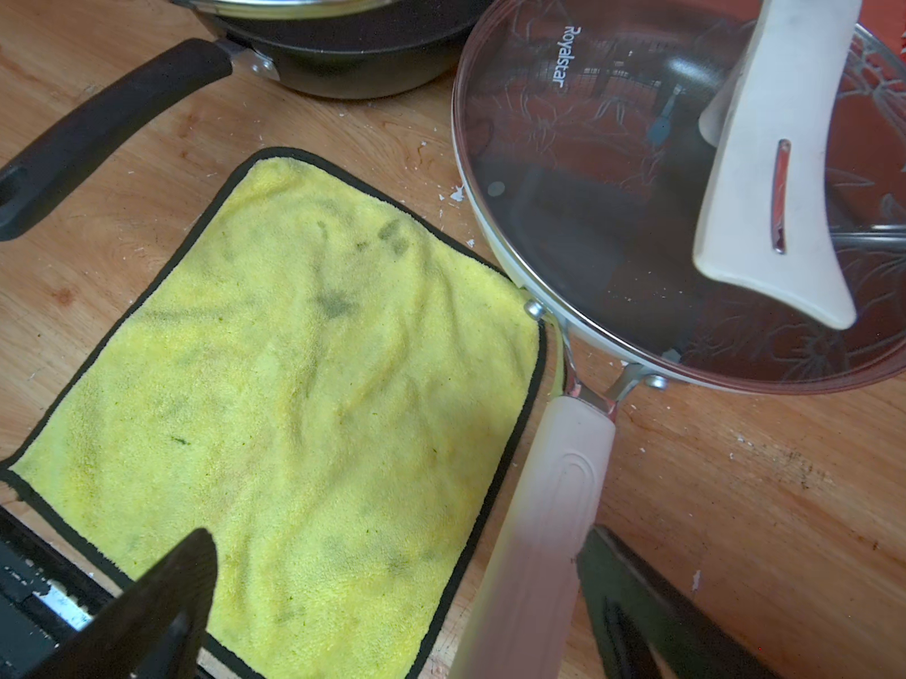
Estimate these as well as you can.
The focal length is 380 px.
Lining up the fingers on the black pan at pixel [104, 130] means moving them 17 centimetres left and 9 centimetres up.
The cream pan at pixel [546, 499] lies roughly 8 centimetres from the fingertips.
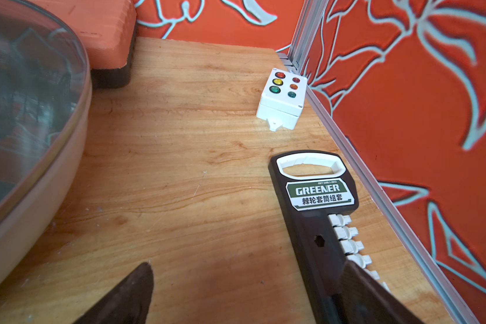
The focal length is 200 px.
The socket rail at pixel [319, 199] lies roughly 13 centimetres from the fingertips.
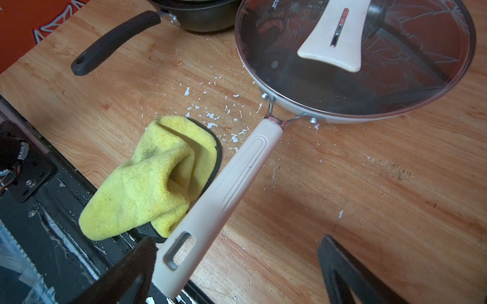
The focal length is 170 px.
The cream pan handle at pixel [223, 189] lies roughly 6 centimetres from the fingertips.
